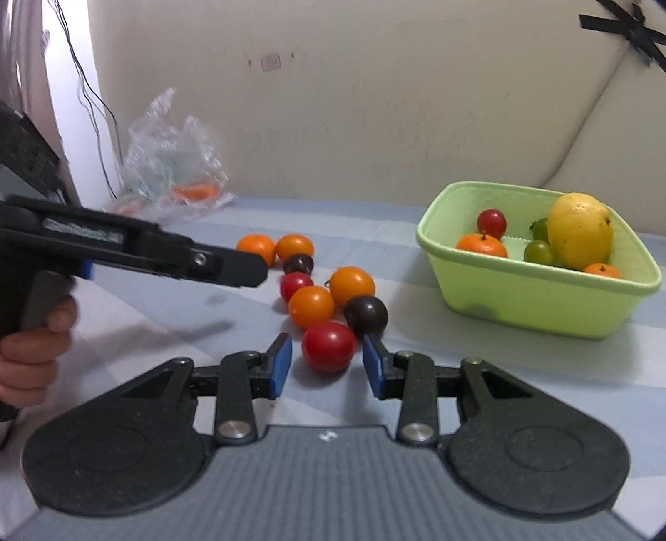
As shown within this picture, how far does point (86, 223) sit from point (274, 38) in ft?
1.340

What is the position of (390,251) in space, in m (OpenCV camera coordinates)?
(0.061, -0.016, 0.287)

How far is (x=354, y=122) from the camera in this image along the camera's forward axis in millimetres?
382

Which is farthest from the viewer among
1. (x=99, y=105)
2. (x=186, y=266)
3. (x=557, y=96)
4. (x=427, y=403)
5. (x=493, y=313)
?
(x=99, y=105)

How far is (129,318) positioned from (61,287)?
0.478 ft

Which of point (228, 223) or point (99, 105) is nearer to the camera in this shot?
point (228, 223)

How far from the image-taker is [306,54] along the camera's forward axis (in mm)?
352

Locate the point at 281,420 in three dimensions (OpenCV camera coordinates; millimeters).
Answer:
(-24, 81, 150)

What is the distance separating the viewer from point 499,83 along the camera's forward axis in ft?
0.881

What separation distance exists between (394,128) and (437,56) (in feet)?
0.369

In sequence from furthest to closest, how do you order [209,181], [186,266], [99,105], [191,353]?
1. [99,105]
2. [209,181]
3. [191,353]
4. [186,266]

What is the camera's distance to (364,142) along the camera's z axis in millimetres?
392

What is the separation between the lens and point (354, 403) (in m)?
0.154

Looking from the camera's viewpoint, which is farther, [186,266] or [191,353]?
[191,353]

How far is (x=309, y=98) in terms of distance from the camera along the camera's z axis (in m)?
0.390

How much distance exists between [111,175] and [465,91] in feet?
2.838

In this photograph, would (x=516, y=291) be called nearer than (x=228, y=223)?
Yes

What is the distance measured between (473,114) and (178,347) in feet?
1.271

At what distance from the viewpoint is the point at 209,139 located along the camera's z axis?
1.550 feet

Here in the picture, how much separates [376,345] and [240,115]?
0.465 m

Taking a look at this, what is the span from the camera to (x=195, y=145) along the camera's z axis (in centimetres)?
47.0

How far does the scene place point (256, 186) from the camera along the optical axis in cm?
51.6

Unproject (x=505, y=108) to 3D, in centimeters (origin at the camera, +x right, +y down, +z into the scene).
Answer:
(21.0, -18.5, 28.1)
